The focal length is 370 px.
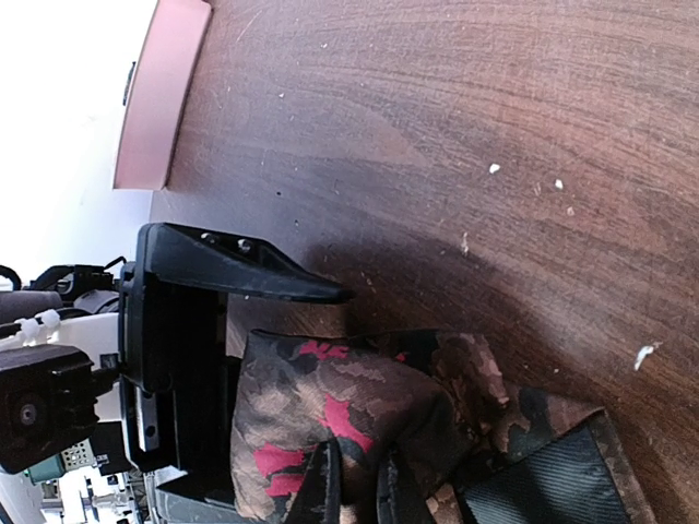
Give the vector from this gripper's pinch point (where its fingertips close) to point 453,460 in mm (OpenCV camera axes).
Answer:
(27, 4, 3)

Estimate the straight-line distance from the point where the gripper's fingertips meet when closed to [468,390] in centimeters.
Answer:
3.7

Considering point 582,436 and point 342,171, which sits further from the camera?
point 342,171

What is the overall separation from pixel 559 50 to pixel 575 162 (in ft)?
0.114

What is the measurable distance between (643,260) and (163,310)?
16.5 cm

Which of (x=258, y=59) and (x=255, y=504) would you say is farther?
(x=258, y=59)

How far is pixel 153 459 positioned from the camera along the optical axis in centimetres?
14.2

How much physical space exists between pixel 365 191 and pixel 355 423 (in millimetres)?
96

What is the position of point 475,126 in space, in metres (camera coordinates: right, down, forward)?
(0.038, -0.042, 0.108)

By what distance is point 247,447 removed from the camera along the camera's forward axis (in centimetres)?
10.0

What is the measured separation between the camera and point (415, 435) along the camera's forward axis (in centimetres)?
8.6

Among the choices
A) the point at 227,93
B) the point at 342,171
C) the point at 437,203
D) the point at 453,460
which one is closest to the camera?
the point at 453,460

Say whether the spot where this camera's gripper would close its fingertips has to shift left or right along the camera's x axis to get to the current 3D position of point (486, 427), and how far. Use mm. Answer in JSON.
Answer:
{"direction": "right", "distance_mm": 37}

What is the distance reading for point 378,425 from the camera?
0.077 metres

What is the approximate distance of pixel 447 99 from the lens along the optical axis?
0.117m

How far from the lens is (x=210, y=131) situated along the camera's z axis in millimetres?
330

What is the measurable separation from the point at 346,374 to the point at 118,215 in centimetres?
75.4

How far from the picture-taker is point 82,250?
62.4 centimetres

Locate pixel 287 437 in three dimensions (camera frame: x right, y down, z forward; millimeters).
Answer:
(-18, 48, 92)

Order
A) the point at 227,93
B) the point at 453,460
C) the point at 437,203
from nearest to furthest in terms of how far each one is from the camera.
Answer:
1. the point at 453,460
2. the point at 437,203
3. the point at 227,93

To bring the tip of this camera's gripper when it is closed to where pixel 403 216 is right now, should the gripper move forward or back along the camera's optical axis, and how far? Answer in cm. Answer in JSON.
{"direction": "forward", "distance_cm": 3.9}

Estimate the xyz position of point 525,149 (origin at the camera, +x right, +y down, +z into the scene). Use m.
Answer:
(0.049, -0.032, 0.095)

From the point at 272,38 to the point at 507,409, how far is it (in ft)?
0.886

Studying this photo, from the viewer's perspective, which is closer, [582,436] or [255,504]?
[582,436]

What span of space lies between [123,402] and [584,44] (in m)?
0.221

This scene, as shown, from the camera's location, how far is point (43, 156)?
50.7 centimetres

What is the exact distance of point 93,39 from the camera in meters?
0.479
